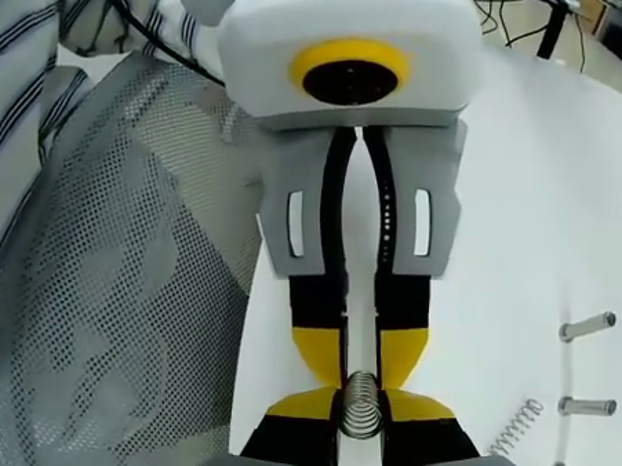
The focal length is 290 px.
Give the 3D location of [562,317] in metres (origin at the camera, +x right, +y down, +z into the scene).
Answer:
(0.203, 0.065, 0.166)

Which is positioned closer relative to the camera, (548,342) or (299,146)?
(299,146)

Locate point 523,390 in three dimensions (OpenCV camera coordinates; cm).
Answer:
(15.4, 11.5, 14.9)

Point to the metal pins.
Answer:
[588,407]

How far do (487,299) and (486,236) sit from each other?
5.5cm

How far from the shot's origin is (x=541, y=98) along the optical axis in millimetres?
288

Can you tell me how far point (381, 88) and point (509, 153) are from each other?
27.1cm

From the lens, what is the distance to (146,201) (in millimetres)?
204

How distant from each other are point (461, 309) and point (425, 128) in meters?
0.149

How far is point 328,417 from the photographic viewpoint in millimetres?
80

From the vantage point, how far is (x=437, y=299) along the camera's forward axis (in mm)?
197

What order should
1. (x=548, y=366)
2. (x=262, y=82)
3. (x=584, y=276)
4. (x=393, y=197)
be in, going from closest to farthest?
(x=262, y=82) < (x=393, y=197) < (x=548, y=366) < (x=584, y=276)

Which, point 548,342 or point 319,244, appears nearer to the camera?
point 319,244

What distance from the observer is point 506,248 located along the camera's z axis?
0.204 m

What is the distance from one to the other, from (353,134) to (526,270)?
0.620 ft

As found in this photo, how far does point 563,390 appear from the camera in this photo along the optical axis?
13.8cm

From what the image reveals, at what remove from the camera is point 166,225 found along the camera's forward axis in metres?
0.215

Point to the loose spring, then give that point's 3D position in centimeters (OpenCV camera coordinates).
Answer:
[516, 428], at (14.5, 14.0, 13.7)

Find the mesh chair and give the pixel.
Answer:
(111,315)

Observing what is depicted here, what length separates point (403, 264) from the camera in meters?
0.108
